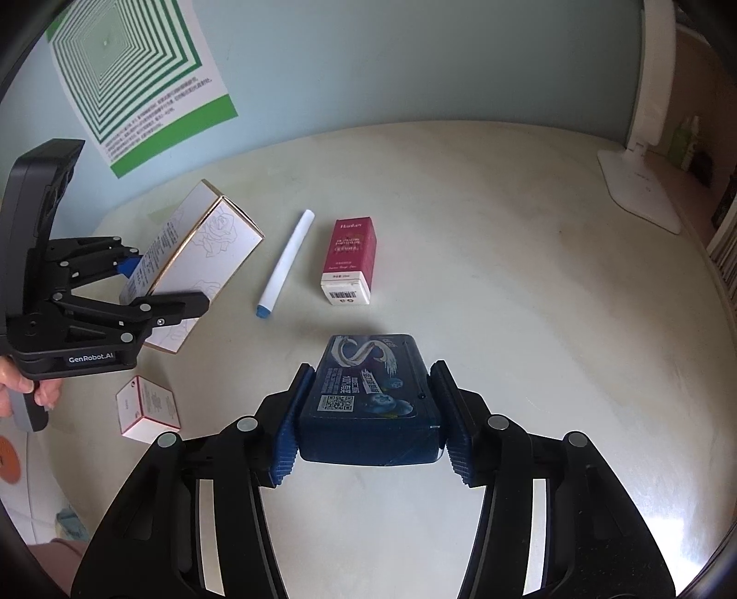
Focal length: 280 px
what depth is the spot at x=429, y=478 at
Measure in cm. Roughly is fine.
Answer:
Approximately 13 centimetres.
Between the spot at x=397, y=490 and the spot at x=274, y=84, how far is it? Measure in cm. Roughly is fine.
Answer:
Approximately 52 centimetres.
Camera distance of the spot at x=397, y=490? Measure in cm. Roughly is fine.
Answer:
Approximately 13 centimetres.
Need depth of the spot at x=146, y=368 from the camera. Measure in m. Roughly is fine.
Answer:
Approximately 0.21 metres.
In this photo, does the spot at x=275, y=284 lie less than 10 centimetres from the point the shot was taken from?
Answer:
No.
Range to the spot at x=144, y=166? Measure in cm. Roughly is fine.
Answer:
Approximately 45 centimetres.
